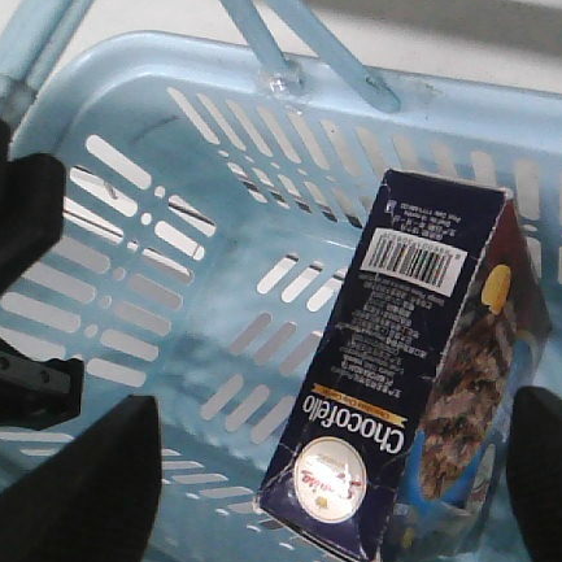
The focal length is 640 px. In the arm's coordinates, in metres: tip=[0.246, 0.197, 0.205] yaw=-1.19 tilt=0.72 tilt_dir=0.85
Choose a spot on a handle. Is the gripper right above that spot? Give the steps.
Handle: pixel (306, 24)
Spot straight below the gripper: (412, 443)
Error right in the picture ≈ -0.025 m
Error up in the picture ≈ 0.125 m
Picture right, in the arm's axes = (cos(yaw), sin(yaw)) = (cos(-1.19), sin(-1.19)) = (0.372, -0.928)
Picture up, in the arm's axes = (-sin(yaw), cos(yaw)) = (0.928, 0.372)
Move = error right · picture right + error up · picture up = -0.025 · (0.372, -0.928) + 0.125 · (0.928, 0.372) = (0.107, 0.070) m
Goal = tip + move = (0.246, 0.197) + (0.107, 0.070) = (0.353, 0.267) m
Distance to move = √(0.107² + 0.070²) = 0.128 m
Lined up (within 0.02 m)? 0.128 ≥ 0.02, so no
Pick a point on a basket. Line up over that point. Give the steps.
Basket: pixel (222, 186)
Spot straight below the gripper: (412, 443)
Error right in the picture ≈ -0.141 m
Error up in the picture ≈ 0.147 m
Picture right, in the arm's axes = (cos(yaw), sin(yaw)) = (cos(-1.19), sin(-1.19)) = (0.372, -0.928)
Picture up, in the arm's axes = (-sin(yaw), cos(yaw)) = (0.928, 0.372)
Move = error right · picture right + error up · picture up = -0.141 · (0.372, -0.928) + 0.147 · (0.928, 0.372) = (0.084, 0.186) m
Goal = tip + move = (0.246, 0.197) + (0.084, 0.186) = (0.330, 0.383) m
Distance to move = √(0.084² + 0.186²) = 0.204 m
Lined up to begin with (within 0.02 m)? 0.204 ≥ 0.02, so no
